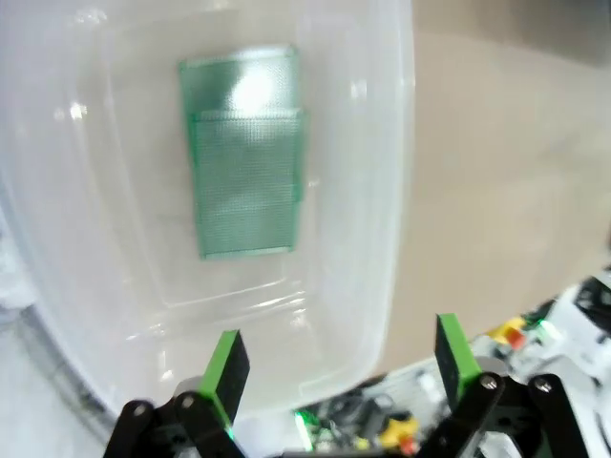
Can you measure the point at <366, 43> to the point at <572, 111> in mm? Close to 354 millimeters.
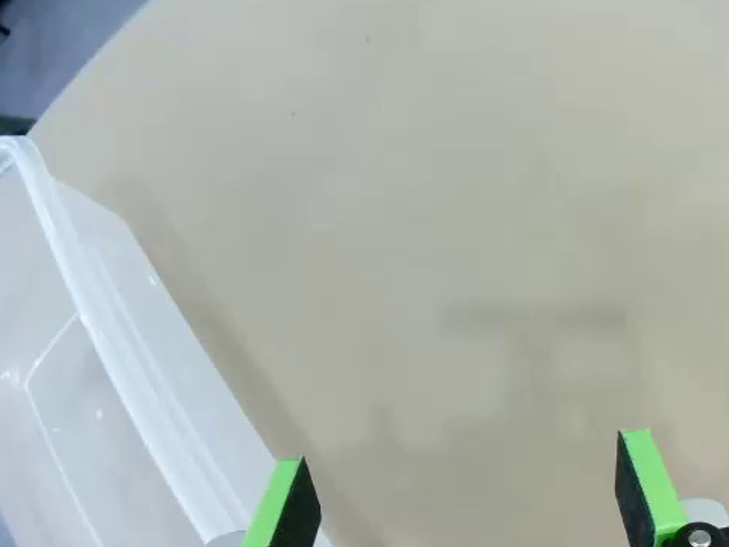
Can you measure the point at <678, 482> to the point at <11, 56> in mm? Close to 2599 millimeters.
